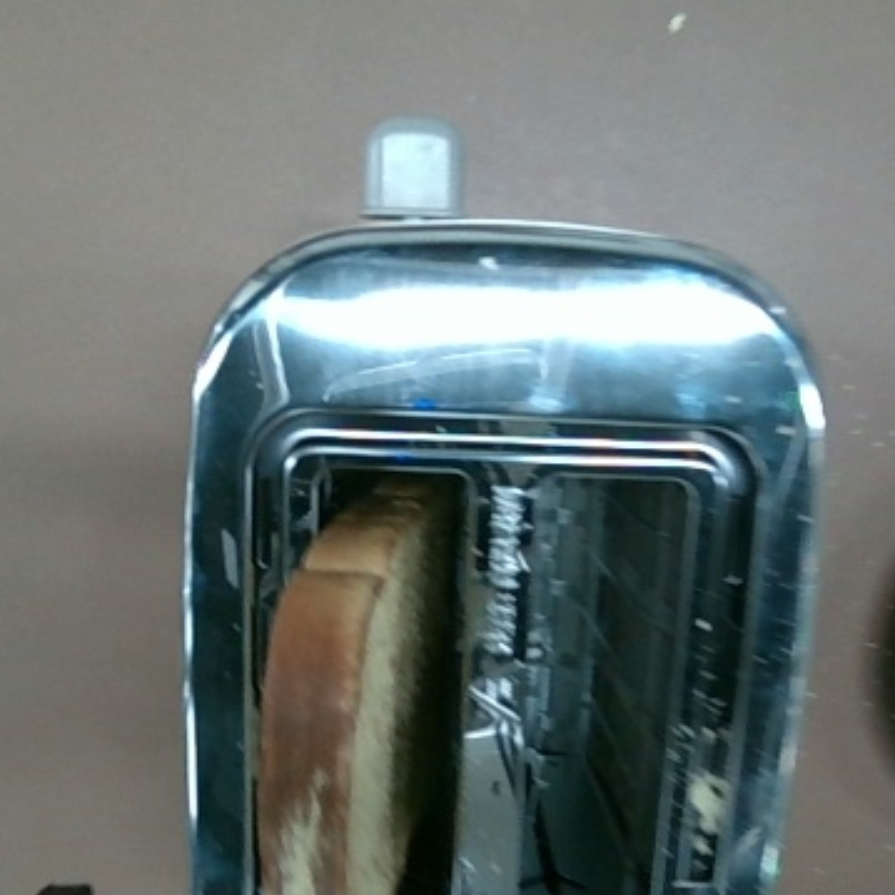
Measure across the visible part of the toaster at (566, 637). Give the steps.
True size ≈ 15.0 cm
Edge pixels: (185, 623), (806, 647)
Size in the image = sqrt((806 - 185)^2 + (647 - 623)^2) = 621 px
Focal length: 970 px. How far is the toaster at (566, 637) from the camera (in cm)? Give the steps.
Distance = focal length * true size / size in the image = 970 * 15.0 / 621 = 23.4 cm
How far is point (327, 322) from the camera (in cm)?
21.3
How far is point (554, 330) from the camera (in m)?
0.215
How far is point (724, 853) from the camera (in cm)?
24.6
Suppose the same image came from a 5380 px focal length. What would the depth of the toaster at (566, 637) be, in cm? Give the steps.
Distance = focal length * true size / size in the image = 5380 * 15.0 / 621 = 130.0 cm
